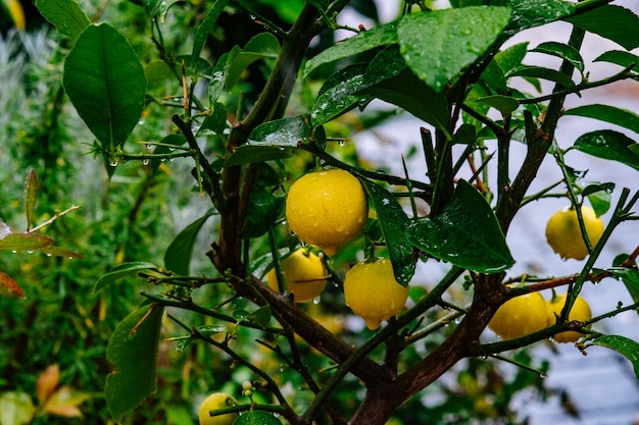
Question: Need to know how long the wet leaf at pixel 105,86 is before moving on. Tell me briefly.
Answer: Looks like 108 mm.

Question: How wide does the wet leaf at pixel 105,86 measure? Tell me briefly.
Answer: Approximately 58 mm.

